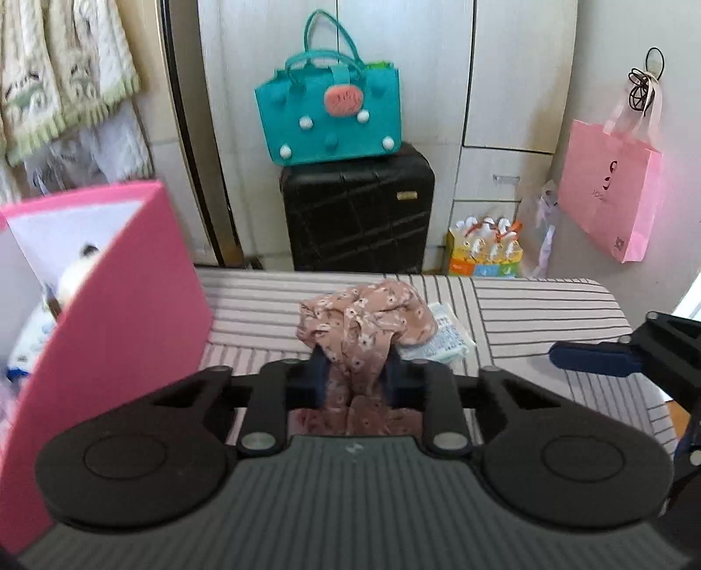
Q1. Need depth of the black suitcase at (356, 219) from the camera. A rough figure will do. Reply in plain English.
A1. About 0.74 metres.

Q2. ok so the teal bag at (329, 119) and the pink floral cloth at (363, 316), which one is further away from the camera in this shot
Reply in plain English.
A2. The teal bag, I'd say.

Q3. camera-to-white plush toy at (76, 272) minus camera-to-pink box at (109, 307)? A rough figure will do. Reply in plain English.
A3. That's about 0.02 metres.

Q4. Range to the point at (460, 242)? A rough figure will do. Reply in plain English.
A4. It's roughly 1.01 metres from the lens.

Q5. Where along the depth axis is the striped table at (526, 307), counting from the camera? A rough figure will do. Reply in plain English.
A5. Its depth is about 0.23 metres.

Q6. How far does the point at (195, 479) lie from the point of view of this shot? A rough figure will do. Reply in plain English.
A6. It's about 0.04 metres away.

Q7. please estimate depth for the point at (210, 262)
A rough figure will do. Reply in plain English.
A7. Maybe 1.22 metres.

